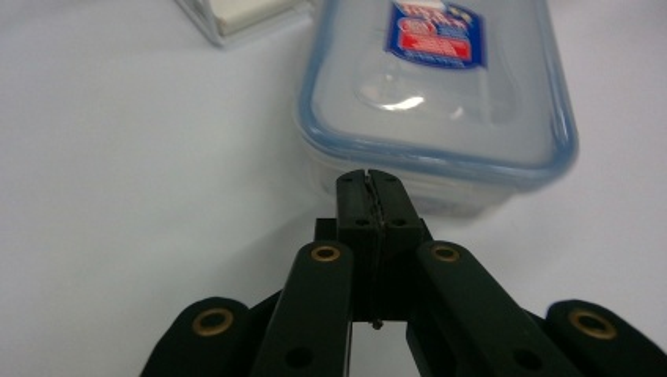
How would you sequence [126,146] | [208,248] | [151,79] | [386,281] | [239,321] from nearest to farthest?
[239,321], [386,281], [208,248], [126,146], [151,79]

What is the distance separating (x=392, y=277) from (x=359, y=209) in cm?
1.7

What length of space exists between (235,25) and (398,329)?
0.562 ft

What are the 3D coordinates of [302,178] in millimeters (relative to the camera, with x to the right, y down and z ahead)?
(-13, -4, 153)

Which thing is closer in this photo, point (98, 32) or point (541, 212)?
point (541, 212)

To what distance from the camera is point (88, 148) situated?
0.155m

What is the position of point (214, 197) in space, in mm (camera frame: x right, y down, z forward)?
(-50, 4, 146)

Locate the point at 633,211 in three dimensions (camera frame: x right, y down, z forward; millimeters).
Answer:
(137, 11, 153)

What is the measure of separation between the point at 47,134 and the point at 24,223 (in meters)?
0.046

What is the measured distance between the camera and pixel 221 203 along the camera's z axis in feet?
0.476

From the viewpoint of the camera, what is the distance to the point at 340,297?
58 mm

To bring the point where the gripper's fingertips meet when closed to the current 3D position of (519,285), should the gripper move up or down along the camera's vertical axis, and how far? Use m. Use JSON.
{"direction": "down", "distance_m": 0.032}

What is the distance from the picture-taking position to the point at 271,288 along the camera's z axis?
129mm

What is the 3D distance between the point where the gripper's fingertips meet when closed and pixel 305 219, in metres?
0.038

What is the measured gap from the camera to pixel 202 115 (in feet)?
0.547

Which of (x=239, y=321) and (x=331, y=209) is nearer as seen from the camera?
(x=239, y=321)

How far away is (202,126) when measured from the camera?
0.164m

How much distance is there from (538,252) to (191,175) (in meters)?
0.153

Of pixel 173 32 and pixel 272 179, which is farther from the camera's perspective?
pixel 173 32

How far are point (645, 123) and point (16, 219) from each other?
0.301m

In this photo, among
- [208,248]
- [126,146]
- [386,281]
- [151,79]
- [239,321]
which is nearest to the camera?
[239,321]

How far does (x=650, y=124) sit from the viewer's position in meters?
0.178

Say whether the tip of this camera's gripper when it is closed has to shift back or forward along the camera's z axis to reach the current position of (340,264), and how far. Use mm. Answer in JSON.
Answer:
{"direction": "back", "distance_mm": 46}

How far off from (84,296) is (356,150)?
0.371 ft

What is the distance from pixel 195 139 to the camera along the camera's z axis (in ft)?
0.524

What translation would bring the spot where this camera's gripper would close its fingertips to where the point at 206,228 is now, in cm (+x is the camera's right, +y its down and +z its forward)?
(-6.2, 1.0, 2.7)

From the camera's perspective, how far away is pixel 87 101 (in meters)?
0.167
